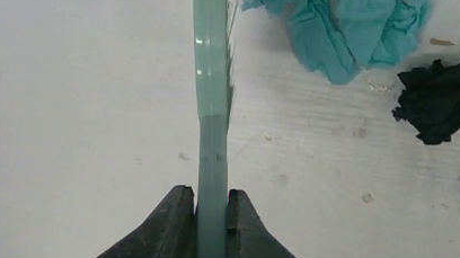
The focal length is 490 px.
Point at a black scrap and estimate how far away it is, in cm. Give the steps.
Location: (440, 99)
Edge pixels: (430, 65), (442, 142)
Span in pixels = √((442 − 430)² + (142 − 65)²) = 78 px
True span ≈ 4.4 cm
Depth = focal length × true span ÷ span in pixels = 490 × 4.4 ÷ 78 = 27.6 cm
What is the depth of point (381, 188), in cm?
31.8
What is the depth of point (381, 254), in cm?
33.6
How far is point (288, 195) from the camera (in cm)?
34.8
